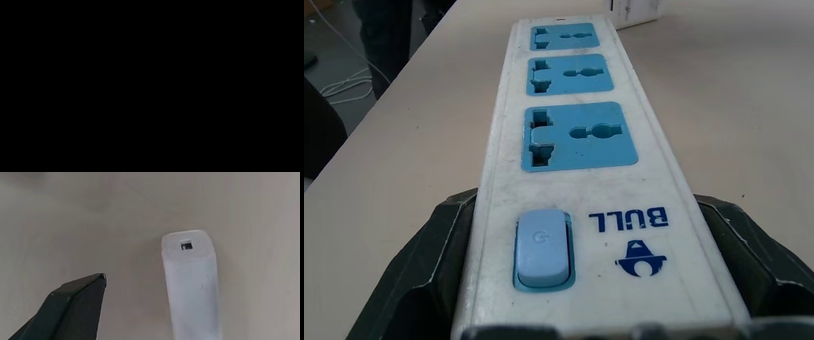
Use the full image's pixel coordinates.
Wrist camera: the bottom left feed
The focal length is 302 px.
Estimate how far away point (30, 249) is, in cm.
15.6
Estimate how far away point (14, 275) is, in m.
0.162
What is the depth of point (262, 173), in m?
0.146
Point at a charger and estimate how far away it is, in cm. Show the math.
Position in the image: (193, 292)
Opposite edges: (167, 296), (217, 288)
Size in pixels = sqrt((217 - 167)**2 + (296 - 288)**2) = 51 px
Real size ~ 2.2 cm
Depth = focal length * real size / size in pixels = 302 * 2.2 / 51 = 13.0 cm
